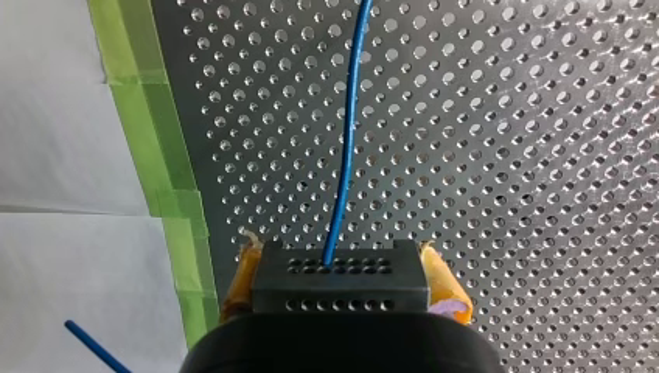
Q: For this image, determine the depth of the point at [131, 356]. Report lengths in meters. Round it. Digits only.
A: 0.52
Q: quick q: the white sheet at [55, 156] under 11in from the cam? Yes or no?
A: no
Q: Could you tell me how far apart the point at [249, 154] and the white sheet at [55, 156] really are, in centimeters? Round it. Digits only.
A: 18
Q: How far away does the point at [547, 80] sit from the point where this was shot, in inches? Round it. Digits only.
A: 13
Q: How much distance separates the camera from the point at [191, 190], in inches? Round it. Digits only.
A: 16
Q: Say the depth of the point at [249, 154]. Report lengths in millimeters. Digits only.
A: 387
